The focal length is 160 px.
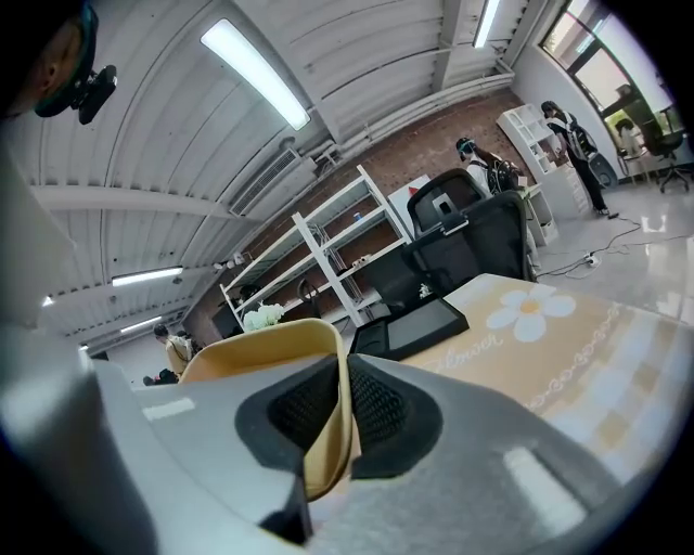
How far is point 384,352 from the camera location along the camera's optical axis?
349mm

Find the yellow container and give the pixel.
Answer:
(271, 341)

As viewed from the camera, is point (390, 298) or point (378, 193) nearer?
point (390, 298)

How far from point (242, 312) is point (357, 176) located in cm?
311.8

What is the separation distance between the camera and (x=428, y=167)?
202.0 centimetres

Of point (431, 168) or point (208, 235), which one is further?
point (208, 235)

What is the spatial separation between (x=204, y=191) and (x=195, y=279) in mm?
2893

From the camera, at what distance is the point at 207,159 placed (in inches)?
51.89

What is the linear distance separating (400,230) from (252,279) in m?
2.740

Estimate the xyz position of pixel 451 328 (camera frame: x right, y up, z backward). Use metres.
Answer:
(0.236, -0.118, -0.308)

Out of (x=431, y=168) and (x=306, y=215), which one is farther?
(x=306, y=215)

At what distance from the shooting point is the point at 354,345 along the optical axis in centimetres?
48.6

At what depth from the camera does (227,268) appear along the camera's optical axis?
334.1 centimetres

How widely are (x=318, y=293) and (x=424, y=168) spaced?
2.356 metres

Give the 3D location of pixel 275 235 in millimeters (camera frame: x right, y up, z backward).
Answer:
(-1235, 718, -2882)

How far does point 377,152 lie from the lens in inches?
85.99

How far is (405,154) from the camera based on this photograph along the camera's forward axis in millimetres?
2084

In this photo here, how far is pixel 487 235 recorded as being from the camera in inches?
18.28
